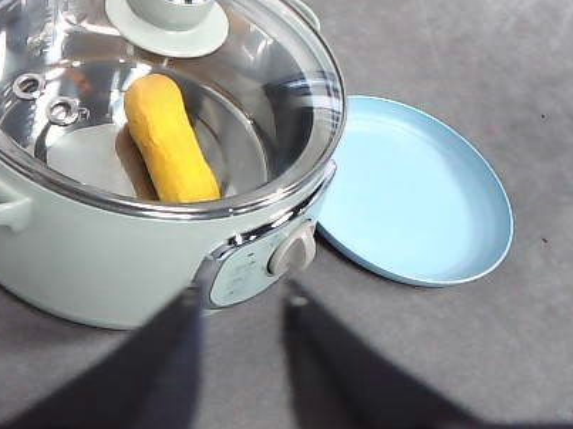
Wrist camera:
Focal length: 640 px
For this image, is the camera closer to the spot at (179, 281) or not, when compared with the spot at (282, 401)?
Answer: yes
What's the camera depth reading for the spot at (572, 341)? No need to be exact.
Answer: 0.53m
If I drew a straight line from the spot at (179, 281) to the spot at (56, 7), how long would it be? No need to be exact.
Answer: 0.20m
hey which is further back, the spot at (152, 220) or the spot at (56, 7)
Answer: the spot at (56, 7)
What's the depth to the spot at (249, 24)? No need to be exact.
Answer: 0.45m
